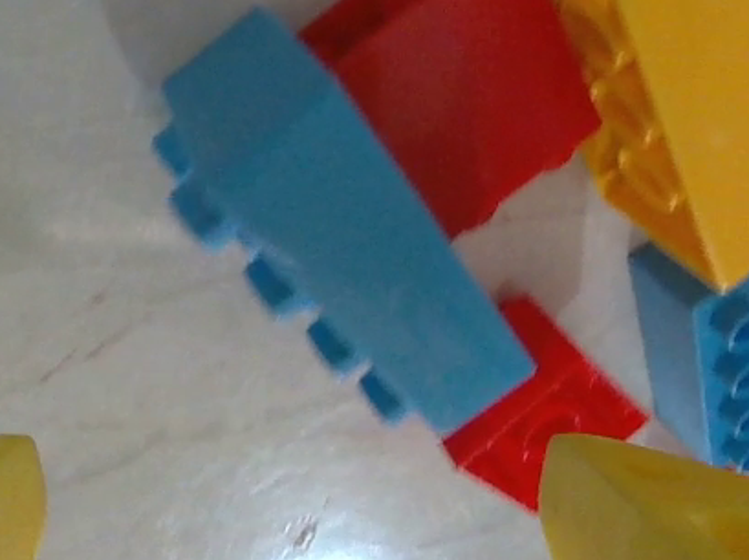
If the camera had to dodge the yellow lego near column 676, row 22, which way should it dodge, left or right?
Left.

In a Ken Burns effect going from the yellow lego near column 676, row 22 to the blue brick near column 282, row 171, does the view drift right or left?
Left.

If the photo were flipped upside down, which of the blue brick near column 282, row 171 or the yellow lego near column 676, row 22 would end up nearer the bottom edge?
The yellow lego.

